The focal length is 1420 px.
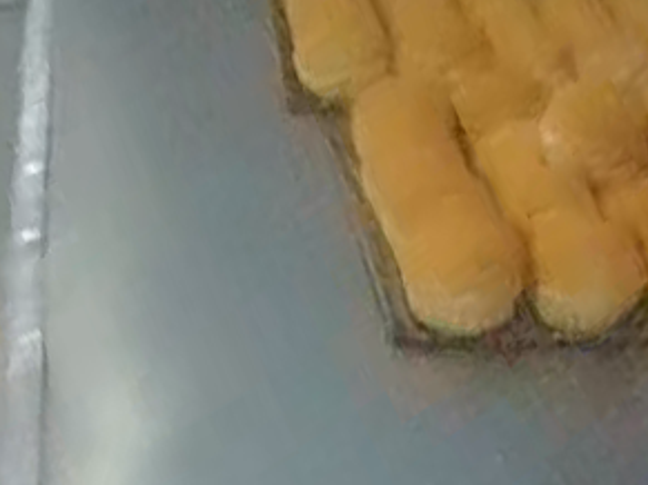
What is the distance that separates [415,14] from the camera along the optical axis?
4.605ft

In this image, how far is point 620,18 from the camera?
1.49 meters

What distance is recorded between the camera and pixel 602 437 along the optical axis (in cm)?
100.9

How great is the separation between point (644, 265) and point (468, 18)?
1.326 feet

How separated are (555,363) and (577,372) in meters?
0.02

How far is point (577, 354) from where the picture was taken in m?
1.04

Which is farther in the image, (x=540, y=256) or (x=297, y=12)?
(x=297, y=12)

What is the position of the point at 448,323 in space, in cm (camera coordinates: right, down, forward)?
(9.2, 6.0, 104.0)

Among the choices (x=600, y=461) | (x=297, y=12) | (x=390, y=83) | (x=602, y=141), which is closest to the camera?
(x=600, y=461)

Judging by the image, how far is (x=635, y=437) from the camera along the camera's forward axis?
1.01m

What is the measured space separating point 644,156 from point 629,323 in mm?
177

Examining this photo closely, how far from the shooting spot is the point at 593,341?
104.4cm

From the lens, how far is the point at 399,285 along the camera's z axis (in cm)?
106.1

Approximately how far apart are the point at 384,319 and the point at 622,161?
0.856 feet

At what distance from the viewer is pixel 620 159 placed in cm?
115.5

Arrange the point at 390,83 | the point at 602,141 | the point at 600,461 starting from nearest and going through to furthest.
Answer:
the point at 600,461, the point at 602,141, the point at 390,83

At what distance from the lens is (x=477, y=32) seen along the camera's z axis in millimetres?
1346

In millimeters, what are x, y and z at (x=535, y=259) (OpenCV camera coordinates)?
(160, 13, 1064)

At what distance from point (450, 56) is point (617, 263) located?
1.061ft

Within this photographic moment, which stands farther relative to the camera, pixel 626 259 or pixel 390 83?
pixel 390 83

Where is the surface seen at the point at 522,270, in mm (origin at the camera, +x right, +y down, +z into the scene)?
(149, 21, 1063)

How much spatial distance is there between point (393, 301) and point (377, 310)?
14 mm

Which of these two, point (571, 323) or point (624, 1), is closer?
point (571, 323)
